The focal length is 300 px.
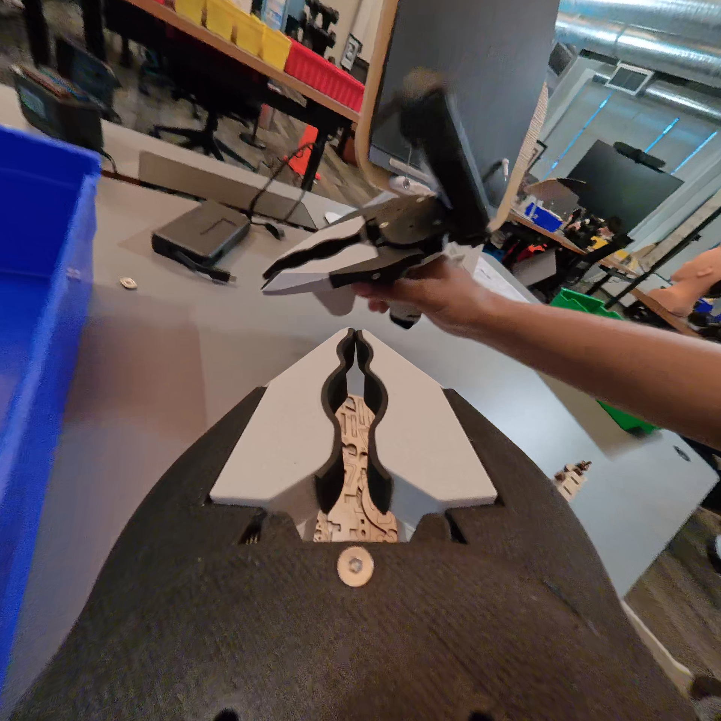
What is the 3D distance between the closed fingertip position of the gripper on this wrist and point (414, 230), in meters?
0.123

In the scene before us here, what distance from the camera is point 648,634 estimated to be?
364 millimetres

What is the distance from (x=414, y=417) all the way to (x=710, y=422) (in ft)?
0.982

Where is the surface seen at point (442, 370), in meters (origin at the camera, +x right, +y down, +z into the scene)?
(0.112, 0.014, 0.413)

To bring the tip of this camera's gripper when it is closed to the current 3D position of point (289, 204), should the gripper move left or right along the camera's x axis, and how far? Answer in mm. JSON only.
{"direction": "left", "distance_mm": 129}

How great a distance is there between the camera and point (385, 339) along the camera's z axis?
403mm

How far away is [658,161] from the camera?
4.502 meters

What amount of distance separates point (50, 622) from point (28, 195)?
25.5 cm

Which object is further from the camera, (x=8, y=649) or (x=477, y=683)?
(x=8, y=649)

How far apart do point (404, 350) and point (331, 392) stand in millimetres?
316

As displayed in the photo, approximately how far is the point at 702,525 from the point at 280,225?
3036mm

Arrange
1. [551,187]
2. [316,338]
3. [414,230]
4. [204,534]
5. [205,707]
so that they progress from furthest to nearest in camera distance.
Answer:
[551,187] > [316,338] > [414,230] > [204,534] > [205,707]

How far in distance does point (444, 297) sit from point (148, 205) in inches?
14.56

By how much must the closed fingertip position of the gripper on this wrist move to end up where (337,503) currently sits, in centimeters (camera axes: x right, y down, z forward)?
(-1.6, 11.5, 6.1)

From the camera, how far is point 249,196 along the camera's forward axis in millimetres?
499

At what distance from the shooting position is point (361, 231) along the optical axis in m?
0.258

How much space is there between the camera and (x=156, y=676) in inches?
1.55

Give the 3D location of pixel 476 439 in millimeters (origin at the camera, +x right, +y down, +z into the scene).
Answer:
(30, 21, 78)

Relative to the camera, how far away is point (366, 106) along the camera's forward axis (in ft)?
1.220

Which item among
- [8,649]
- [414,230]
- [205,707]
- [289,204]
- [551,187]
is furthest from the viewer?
[551,187]

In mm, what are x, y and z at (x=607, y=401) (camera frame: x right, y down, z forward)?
(218, 36, 267)

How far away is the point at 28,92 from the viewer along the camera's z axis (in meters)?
0.340

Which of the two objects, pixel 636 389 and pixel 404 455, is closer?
pixel 404 455

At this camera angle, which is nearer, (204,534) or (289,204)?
(204,534)

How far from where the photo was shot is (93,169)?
20.6cm

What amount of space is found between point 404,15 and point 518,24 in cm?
21.0

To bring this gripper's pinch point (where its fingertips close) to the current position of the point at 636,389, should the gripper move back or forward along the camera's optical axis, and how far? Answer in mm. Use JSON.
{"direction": "forward", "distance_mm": 94}
